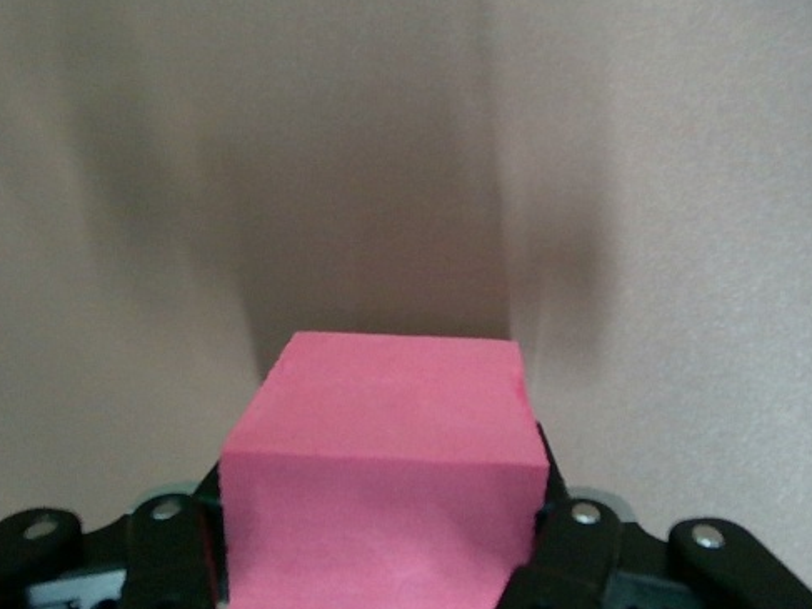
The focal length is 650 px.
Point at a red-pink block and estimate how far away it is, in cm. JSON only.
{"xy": [384, 469], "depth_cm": 11.3}
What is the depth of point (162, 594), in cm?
8.5
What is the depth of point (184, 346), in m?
0.199
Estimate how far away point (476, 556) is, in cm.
11.7
